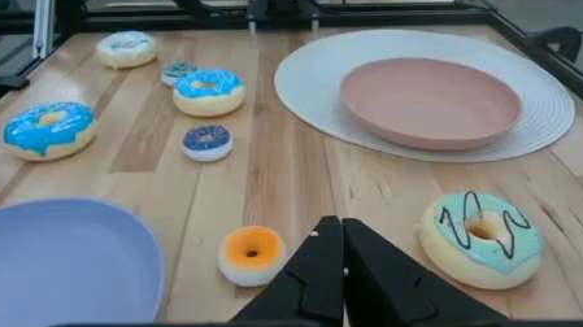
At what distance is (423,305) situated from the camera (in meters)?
0.062

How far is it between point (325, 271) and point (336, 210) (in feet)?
0.925

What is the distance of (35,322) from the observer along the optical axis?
10.63 inches

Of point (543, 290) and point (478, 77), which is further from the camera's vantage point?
point (478, 77)

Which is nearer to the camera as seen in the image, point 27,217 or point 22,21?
point 27,217

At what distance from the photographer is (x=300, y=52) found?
0.627 metres

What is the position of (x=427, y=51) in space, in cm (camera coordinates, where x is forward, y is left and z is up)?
(62.3, -20.3, 16.7)

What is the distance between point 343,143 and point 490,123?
15.3 centimetres

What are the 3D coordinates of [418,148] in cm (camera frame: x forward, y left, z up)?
(42.1, -12.8, 1.5)

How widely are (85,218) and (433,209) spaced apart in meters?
0.265

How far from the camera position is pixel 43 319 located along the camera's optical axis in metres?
0.272

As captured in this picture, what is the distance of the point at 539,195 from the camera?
1.192 feet

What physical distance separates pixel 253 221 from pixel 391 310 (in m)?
0.286

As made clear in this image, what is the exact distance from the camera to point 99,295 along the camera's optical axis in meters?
0.284

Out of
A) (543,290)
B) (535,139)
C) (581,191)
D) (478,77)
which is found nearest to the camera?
(543,290)

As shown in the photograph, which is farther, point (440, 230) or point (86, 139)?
point (86, 139)

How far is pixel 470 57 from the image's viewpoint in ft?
1.971

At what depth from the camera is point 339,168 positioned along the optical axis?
401 millimetres

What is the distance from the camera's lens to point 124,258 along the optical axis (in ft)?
0.985

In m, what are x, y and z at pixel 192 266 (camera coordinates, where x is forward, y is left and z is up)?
(0.309, 0.071, -0.075)

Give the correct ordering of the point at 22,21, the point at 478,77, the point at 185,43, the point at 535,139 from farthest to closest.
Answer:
the point at 22,21 → the point at 185,43 → the point at 478,77 → the point at 535,139

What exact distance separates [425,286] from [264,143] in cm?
37.4

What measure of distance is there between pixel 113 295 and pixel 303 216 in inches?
5.94
